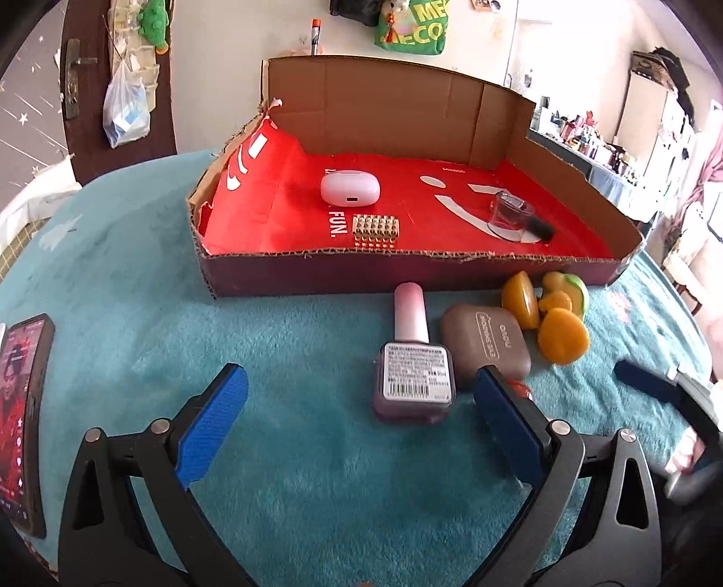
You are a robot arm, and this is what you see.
closest to cam between the spot at pixel [508, 399] and the spot at pixel [493, 66]? Tell me briefly. Answer: Closer: the spot at pixel [508, 399]
Camera distance of the spot at pixel [549, 196]? Tell me briefly. Answer: Somewhere near 28.0 centimetres.
Tell me the distance between the spot at pixel [136, 330] and the spot at pixel [358, 146]. Tell me briefly. Answer: That's roughly 32.5 centimetres.
Work out how far the spot at pixel [358, 146] is from the camera's viewpoint. Tell me briefly. Answer: The camera is 33.4 centimetres from the spot at pixel [358, 146].
Compute the norm of the vector from the spot at pixel [549, 196] to the spot at pixel [300, 242]. Tell me briefly. Answer: Looks like 30.9 centimetres.
Could you estimate how far the spot at pixel [136, 330] is from the camera? Tell me briefly. Answer: The camera is 12.5 centimetres from the spot at pixel [136, 330].
What's the camera's distance to the spot at pixel [300, 242]? Tell me briefly. Answer: It's about 18.8 centimetres away.
Give me the depth of the spot at pixel [584, 391]. Tell me briefly. Answer: 12.4 centimetres or so.
